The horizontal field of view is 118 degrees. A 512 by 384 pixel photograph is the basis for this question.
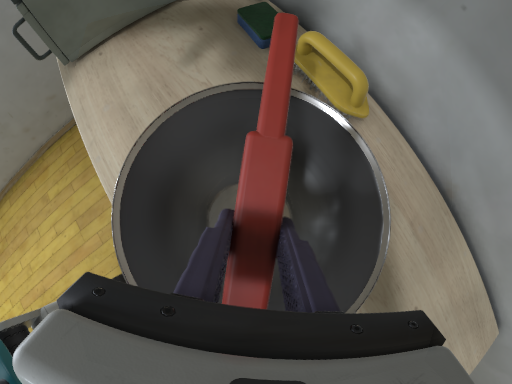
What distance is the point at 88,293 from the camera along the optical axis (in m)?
0.06

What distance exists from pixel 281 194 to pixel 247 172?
1.14 inches

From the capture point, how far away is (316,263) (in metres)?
0.13

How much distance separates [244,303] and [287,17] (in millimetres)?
242

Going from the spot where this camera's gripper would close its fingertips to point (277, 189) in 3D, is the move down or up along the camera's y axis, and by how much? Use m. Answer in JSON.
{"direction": "up", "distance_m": 0.030}

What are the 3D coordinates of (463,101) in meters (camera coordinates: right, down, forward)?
(0.279, -0.122, 0.237)

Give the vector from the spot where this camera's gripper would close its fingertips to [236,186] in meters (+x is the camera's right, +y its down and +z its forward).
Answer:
(-0.026, -0.036, 0.129)

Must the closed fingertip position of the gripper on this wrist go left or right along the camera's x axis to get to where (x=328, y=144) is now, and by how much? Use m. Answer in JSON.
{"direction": "right", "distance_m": 0.081}

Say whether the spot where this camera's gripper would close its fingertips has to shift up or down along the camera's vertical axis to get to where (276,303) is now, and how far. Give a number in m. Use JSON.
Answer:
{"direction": "down", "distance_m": 0.099}

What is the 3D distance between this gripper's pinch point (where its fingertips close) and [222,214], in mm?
34

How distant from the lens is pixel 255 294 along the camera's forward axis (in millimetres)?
176

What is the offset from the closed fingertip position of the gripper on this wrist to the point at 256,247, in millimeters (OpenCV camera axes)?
(1, 11, -30)

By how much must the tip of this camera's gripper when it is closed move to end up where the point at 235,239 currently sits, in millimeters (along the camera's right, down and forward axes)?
(-14, 6, -29)

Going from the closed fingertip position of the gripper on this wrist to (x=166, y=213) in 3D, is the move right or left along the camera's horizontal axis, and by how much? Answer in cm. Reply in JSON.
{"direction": "left", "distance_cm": 10.4}

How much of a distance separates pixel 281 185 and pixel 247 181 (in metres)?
0.03

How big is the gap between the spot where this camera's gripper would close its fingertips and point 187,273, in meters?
0.11

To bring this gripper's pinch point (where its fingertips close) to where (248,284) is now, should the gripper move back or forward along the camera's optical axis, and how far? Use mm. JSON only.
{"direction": "back", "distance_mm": 30}

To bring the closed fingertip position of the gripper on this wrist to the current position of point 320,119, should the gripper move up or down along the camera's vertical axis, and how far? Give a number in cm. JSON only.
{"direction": "up", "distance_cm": 10.4}

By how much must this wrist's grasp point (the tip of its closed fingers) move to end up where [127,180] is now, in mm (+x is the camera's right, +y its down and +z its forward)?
(-119, -39, 5)

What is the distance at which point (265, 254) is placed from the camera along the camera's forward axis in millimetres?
177
